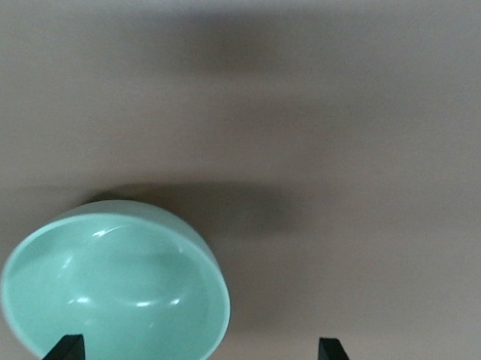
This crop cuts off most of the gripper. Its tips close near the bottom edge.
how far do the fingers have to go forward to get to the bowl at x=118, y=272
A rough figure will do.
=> 12 cm
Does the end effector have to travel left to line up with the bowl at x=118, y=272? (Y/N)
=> Y
